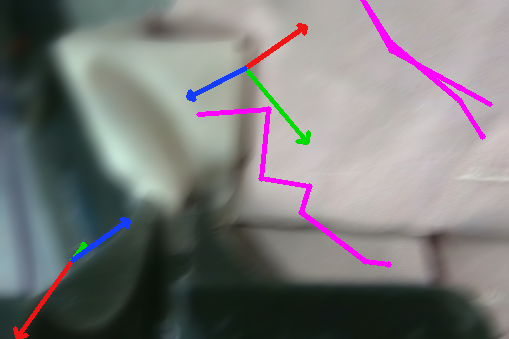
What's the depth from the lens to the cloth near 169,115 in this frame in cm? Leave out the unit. 14
